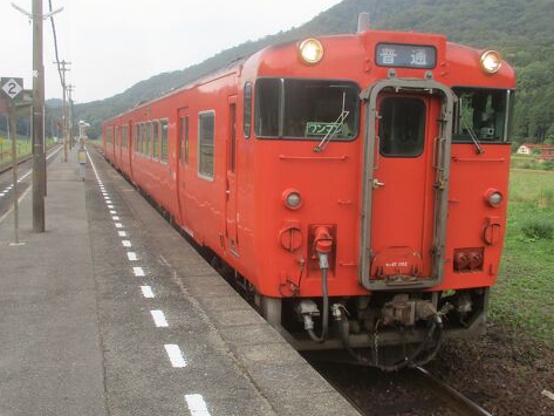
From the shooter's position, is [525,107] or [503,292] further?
[525,107]

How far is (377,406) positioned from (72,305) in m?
3.44

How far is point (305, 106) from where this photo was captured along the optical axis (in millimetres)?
5499

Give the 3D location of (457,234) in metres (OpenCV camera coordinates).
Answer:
(1.67, 0.25, 5.88)

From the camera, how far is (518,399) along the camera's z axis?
19.6 feet

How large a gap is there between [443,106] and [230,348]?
9.23 ft

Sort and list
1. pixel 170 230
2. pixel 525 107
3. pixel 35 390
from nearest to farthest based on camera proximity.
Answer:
pixel 35 390
pixel 170 230
pixel 525 107

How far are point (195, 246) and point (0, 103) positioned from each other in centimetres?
435

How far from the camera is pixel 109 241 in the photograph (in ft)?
35.7

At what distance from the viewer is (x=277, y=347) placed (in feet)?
17.8

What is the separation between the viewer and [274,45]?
548 cm

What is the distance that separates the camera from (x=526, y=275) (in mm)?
10509

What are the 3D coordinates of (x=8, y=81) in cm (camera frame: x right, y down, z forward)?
(-485, -228, 1133)

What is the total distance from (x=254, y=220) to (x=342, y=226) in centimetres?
78

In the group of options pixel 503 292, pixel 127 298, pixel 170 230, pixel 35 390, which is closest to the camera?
pixel 35 390

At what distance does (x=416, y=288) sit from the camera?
5.69 metres

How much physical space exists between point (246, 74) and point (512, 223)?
1210cm

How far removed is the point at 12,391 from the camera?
178 inches

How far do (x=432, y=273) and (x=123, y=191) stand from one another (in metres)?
16.6

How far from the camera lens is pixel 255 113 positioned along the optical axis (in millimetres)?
5479

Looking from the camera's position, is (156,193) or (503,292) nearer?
(503,292)

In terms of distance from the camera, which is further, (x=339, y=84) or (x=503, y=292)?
(x=503, y=292)

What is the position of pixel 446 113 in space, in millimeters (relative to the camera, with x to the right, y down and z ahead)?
(1479, -826, 5567)
